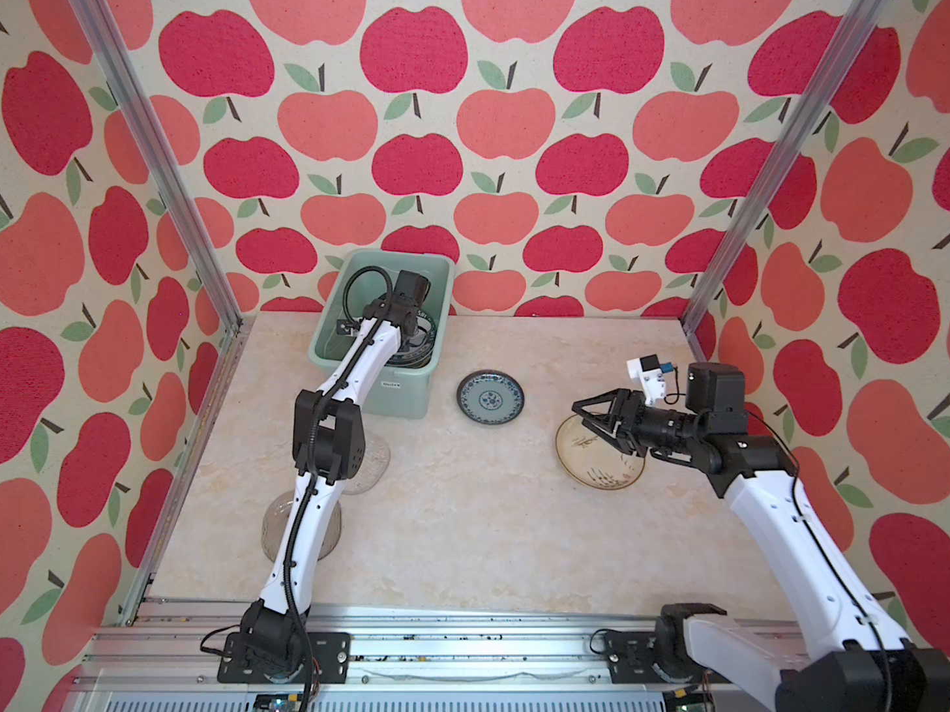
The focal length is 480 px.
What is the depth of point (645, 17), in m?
0.786
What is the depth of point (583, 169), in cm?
98.2
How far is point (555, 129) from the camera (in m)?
0.923
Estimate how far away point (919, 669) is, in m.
0.400
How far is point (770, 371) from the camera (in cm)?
97.3
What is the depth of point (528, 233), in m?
1.097
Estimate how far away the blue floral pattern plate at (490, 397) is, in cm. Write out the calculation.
True size ≈ 15.9 cm
Endpoints: (455, 397), (526, 397)
Size in pixels = 526 - 455 = 71 px
Depth = focal length × true size / size in pixels = 480 × 15.9 / 71 = 107.5 cm
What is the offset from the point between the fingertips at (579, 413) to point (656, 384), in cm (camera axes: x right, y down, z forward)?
10.4, -4.8, -4.1
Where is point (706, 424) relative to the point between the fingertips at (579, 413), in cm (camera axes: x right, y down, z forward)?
11.0, -0.3, -16.1
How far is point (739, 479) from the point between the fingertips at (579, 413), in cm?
25.8
